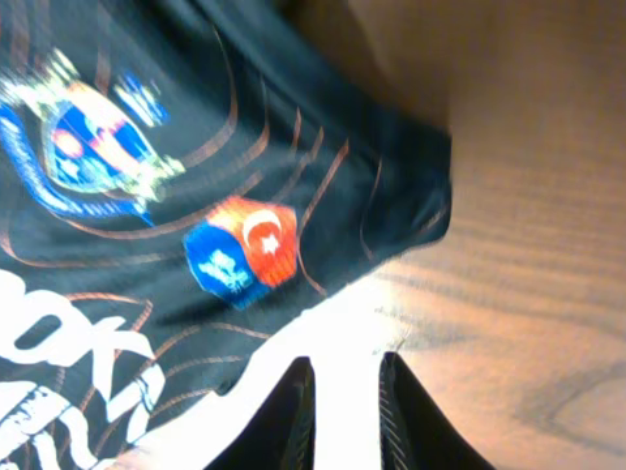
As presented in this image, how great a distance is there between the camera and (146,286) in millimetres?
160

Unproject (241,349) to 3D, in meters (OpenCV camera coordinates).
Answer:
(-0.028, 0.045, 0.171)

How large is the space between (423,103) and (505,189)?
4.3cm

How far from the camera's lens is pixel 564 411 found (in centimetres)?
17.6

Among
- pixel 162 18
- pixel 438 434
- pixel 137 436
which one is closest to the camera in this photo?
pixel 438 434

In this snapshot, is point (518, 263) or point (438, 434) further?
point (518, 263)

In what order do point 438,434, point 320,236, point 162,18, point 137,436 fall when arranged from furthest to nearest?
point 137,436, point 320,236, point 162,18, point 438,434

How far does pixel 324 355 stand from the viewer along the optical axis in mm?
176

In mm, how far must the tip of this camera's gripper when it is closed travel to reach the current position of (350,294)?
73

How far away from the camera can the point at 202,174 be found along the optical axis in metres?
0.141

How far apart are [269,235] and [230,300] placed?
31mm

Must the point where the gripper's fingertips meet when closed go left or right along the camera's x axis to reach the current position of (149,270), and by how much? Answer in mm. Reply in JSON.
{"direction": "left", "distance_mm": 66}

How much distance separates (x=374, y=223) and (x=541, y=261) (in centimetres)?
6.7

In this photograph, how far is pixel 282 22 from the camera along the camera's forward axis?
13.1cm

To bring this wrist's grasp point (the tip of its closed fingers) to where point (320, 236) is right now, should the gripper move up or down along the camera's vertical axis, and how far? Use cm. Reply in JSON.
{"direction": "up", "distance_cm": 3.4}

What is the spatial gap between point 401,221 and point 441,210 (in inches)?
0.60

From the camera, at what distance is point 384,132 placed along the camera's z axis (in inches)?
5.57

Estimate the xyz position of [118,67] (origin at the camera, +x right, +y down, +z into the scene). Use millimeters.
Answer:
(-57, -49, 128)

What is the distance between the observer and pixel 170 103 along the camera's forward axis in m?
0.131

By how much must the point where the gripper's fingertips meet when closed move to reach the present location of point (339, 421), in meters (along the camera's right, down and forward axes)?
(0.005, 0.048, 0.092)

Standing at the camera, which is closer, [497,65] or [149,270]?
[497,65]

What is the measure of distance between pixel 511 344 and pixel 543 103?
0.094 meters

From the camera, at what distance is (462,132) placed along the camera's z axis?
143 millimetres

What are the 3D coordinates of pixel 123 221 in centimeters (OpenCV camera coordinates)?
(-6.4, -0.5, 14.9)

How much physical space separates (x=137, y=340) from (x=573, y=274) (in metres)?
0.170

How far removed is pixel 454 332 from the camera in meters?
0.168
